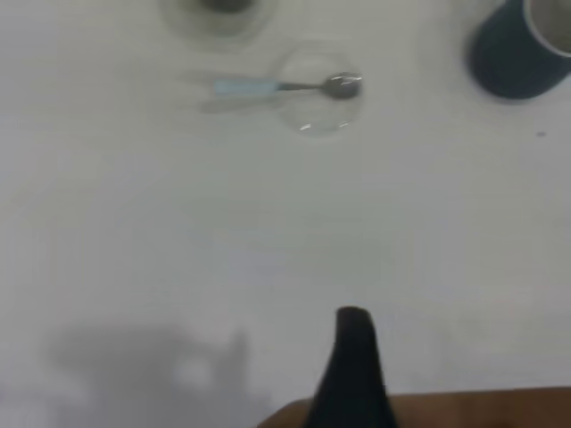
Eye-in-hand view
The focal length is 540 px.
camera to the spoon seen at (285, 86) distance pls
I need it in centimetres. Tell me briefly.
=> 50 centimeters, roughly.
camera to the spot at (213, 398) distance pls
I need it in centimetres. Tell me briefly.
=> 43 centimeters, roughly.
camera to the spot at (500, 248) distance pls
I need it in centimetres. Tell me briefly.
=> 51 centimeters, roughly.
camera to the spot at (509, 48) distance pls
I need it in centimetres. Tell me briefly.
=> 47 centimeters, roughly.
